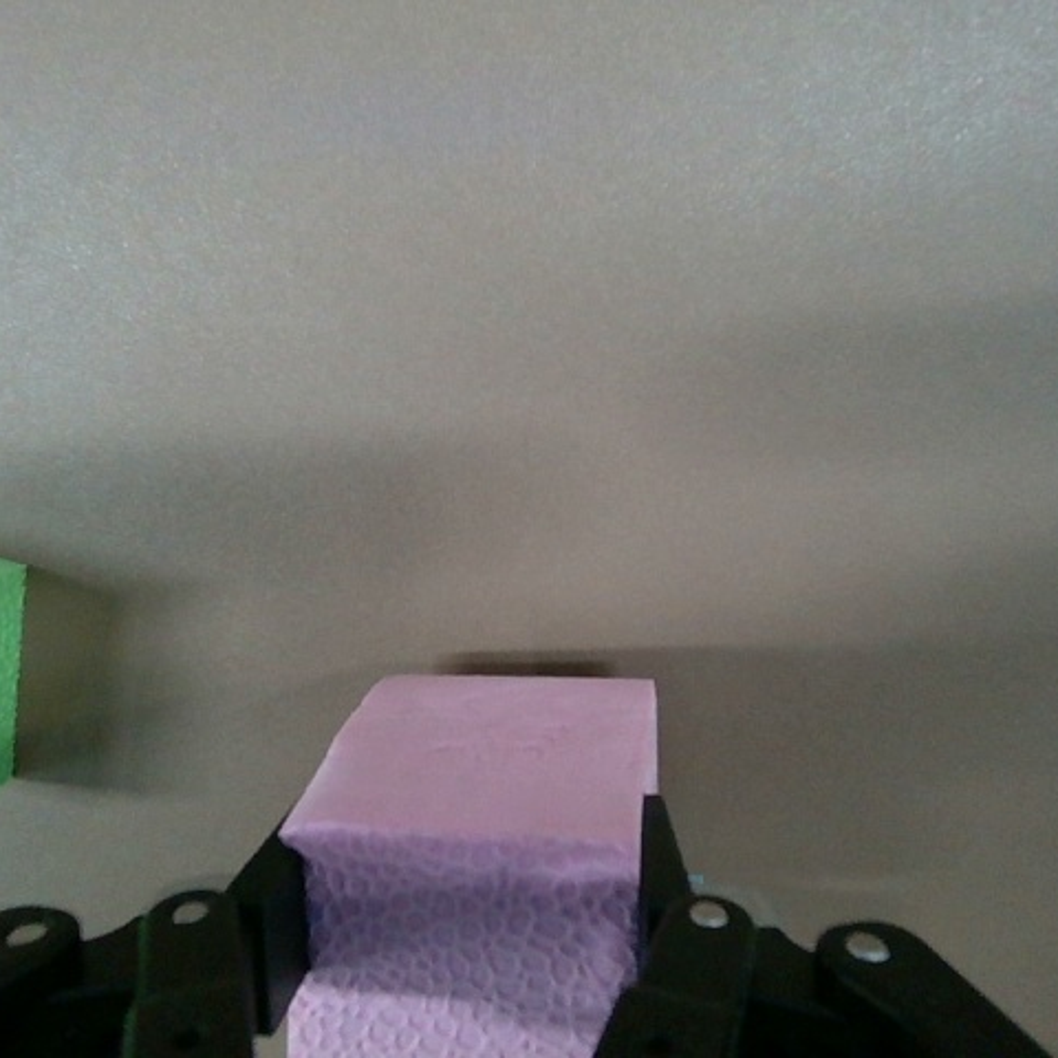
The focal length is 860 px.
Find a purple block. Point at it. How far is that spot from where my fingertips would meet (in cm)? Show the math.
Where the fingertips would meet: pixel (480, 861), depth ≈ 16.4 cm
Purple block: pixel (466, 821), depth ≈ 12.5 cm
Forward = object depth − fingertip depth = 12.5 − 16.4 = -3.9 cm
Right of the fingertips ≈ 0.0 cm
Down from the fingertips ≈ -2.1 cm
Total distance = √(forward² + right² + down²) = √((-3.9)² + 0.0² + (-2.1)²) = 4.4 cm
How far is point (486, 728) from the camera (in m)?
0.155
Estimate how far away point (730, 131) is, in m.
0.173
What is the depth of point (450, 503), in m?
0.195
